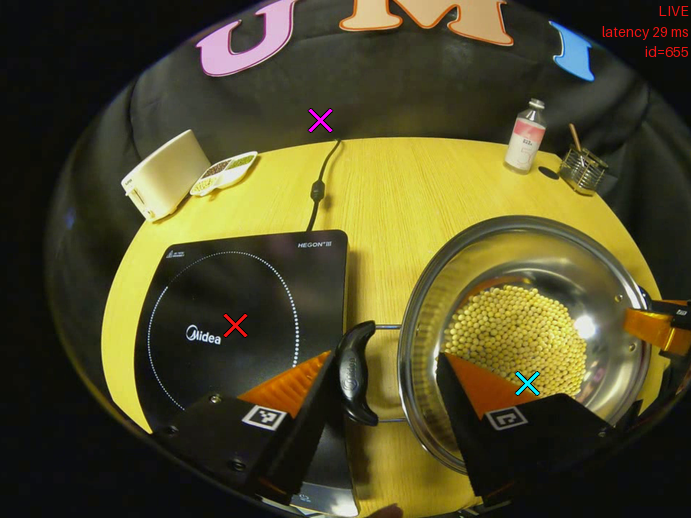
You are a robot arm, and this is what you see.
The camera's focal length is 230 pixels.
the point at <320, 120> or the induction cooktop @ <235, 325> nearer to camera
The induction cooktop @ <235, 325>.

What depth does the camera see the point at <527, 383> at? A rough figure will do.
12cm.

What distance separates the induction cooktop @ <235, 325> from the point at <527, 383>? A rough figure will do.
26cm.

